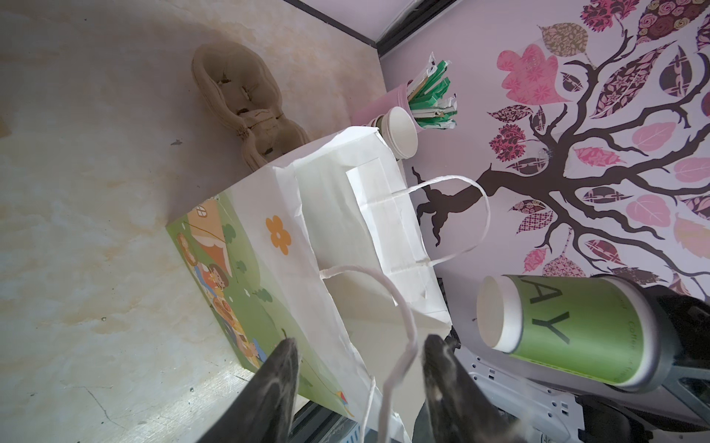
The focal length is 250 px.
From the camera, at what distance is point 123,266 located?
0.907 feet

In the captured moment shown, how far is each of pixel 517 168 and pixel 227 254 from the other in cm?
67.3

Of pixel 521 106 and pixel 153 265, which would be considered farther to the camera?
pixel 521 106

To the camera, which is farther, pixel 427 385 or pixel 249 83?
pixel 249 83

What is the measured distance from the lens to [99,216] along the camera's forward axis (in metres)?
0.27

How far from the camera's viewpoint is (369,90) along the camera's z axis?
0.69 m

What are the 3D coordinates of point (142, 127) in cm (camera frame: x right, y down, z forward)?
(-27.0, -9.7, 30.9)

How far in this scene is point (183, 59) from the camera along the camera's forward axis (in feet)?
1.17

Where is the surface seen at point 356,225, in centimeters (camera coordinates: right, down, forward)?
(-0.3, 1.5, 27.8)

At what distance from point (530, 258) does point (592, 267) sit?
0.386 ft

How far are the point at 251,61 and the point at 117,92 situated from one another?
6.56 inches

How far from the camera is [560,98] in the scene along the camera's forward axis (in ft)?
1.82

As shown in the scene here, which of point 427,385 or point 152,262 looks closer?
point 427,385

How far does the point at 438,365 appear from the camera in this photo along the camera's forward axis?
7.9 centimetres

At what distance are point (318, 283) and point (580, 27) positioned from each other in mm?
731

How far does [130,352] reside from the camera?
0.27 metres

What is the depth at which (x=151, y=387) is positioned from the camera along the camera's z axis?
0.28m
